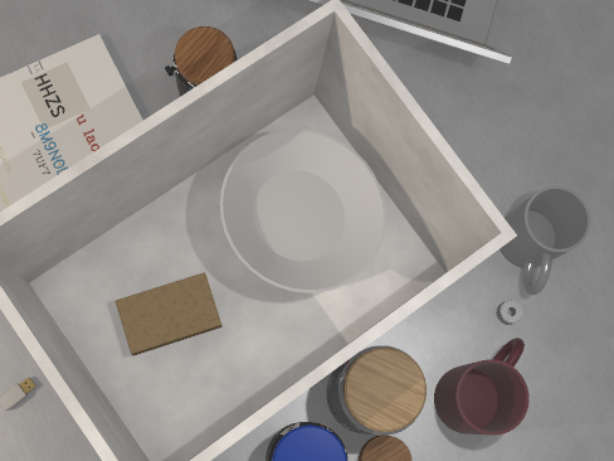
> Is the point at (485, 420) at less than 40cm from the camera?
no
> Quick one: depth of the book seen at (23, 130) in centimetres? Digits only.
100.2
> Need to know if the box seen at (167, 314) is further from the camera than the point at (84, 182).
yes
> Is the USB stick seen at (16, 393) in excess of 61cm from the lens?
yes
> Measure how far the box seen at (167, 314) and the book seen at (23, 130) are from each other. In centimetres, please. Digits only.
25.1
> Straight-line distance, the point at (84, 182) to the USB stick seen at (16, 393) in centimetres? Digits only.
26.6
